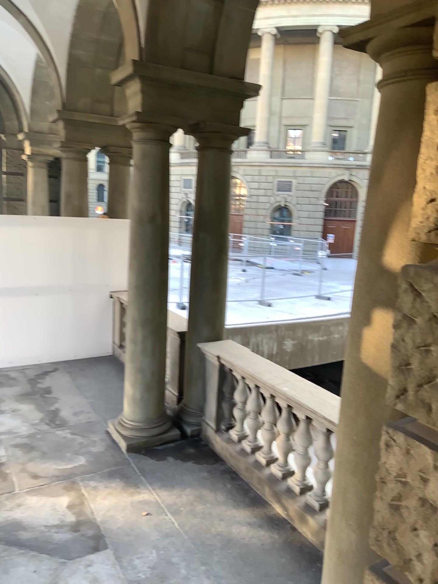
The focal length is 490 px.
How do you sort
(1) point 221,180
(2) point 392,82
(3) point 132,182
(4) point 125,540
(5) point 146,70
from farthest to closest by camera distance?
(1) point 221,180, (3) point 132,182, (5) point 146,70, (4) point 125,540, (2) point 392,82

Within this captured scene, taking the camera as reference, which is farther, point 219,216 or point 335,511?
point 219,216

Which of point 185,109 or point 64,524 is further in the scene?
point 185,109

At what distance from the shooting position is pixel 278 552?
11.1 feet

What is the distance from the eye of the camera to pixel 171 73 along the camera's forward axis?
423 centimetres

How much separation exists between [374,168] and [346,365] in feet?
2.79

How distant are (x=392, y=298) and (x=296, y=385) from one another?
2.09 meters

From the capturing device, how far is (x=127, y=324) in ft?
15.4

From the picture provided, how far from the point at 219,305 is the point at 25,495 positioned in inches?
94.4

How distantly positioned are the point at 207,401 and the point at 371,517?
3.28 metres

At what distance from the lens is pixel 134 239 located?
4504 millimetres

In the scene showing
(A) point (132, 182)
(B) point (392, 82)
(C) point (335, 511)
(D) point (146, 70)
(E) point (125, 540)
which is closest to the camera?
(B) point (392, 82)

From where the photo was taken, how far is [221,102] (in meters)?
4.57

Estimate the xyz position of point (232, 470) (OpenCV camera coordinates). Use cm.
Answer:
(13, 165, 435)

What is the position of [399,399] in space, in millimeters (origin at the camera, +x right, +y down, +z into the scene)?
(556, 349, 1490)

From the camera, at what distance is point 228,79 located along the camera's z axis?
454 cm

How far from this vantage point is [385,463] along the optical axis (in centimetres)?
155

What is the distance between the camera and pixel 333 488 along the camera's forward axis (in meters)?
2.27

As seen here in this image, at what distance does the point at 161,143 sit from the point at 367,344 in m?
3.06

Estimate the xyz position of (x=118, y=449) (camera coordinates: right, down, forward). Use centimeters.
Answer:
(-94, 156, 461)

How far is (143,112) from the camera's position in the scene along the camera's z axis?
4281 mm

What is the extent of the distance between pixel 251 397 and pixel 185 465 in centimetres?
89
